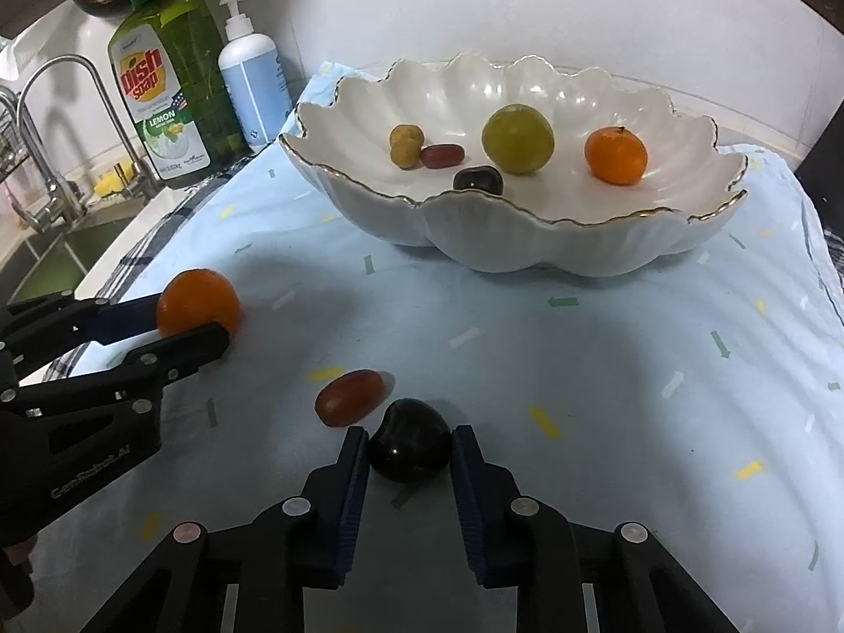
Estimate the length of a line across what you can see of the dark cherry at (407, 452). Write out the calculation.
Real span ≈ 2.8 cm
Edge pixels: (391, 480), (433, 408)
Span in the image = sqrt((433 - 391)^2 + (480 - 408)^2) = 83 px
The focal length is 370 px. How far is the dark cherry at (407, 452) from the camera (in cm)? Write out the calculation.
Depth = focal length * real span / span in the image = 370 * 2.8 / 83 = 12.5 cm
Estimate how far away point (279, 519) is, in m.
0.072
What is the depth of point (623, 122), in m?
0.227
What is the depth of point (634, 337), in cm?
14.9
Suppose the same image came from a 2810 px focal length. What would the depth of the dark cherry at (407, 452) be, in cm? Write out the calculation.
Depth = focal length * real span / span in the image = 2810 * 2.8 / 83 = 94.8 cm
